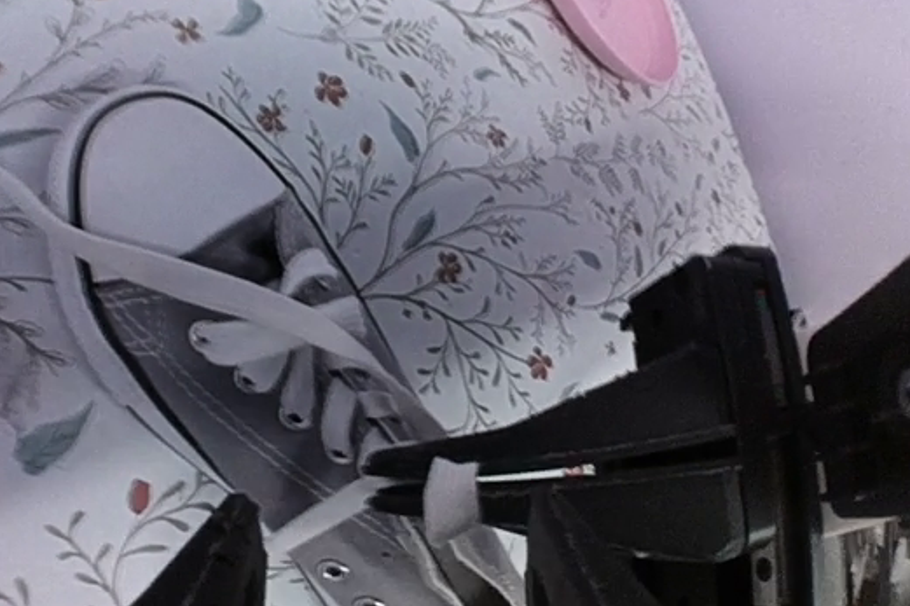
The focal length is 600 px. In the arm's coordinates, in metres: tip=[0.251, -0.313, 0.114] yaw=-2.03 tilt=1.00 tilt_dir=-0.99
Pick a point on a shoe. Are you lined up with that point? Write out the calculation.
Shoe: at (217, 316)
Where the gripper would land if lowered straight down: (186, 475)
Gap right in the picture: about -0.011 m, after correcting for the viewing angle (in raw pixels, the point is right of the landing spot)
Gap up in the picture: about 0.045 m
Picture right, in the arm's axes = (cos(yaw), sin(yaw)) = (cos(-2.03), sin(-2.03)) = (-0.443, -0.896)
Picture up, in the arm's axes = (-sin(yaw), cos(yaw)) = (0.896, -0.443)
Move = gap right * picture right + gap up * picture up = -0.011 * (-0.443, -0.896) + 0.045 * (0.896, -0.443) = (0.045, -0.010) m
Target = tip + move = (0.251, -0.313) + (0.045, -0.010) = (0.296, -0.323) m
Length of the move = sqrt(0.045^2 + (-0.010)^2) = 0.046 m
Lined up (within 0.02 m)? 0.046 >= 0.02, so no
